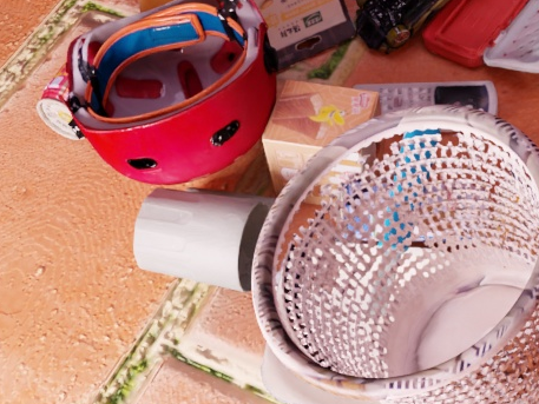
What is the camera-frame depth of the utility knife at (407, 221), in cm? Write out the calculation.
Edges: (410, 131), (394, 294)
True size across the line of sight ≈ 14.2 cm
Size in the image = √((410 - 394)² + (294 - 131)²) = 164 px
Focal length ≈ 1080 px
Distance from the camera = focal length × true size / size in the image = 1080 × 14.2 / 164 = 93.5 cm
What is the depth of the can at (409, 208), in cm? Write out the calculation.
Edges: (328, 207), (490, 216)
True size across the line of sight ≈ 14.8 cm
Size in the image = √((490 - 328)² + (216 - 207)²) = 162 px
Distance from the camera = focal length × true size / size in the image = 1080 × 14.8 / 162 = 98.7 cm
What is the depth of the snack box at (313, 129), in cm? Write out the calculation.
Edges: (270, 177), (377, 93)
True size across the line of sight ≈ 13.0 cm
Size in the image = √((377 - 270)² + (177 - 93)²) = 136 px
Distance from the camera = focal length × true size / size in the image = 1080 × 13.0 / 136 = 103.2 cm
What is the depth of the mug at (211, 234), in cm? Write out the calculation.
Edges: (136, 217), (256, 244)
True size across the line of sight ≈ 11.4 cm
Size in the image = √((256 - 136)² + (244 - 217)²) = 123 px
Distance from the camera = focal length × true size / size in the image = 1080 × 11.4 / 123 = 100.1 cm
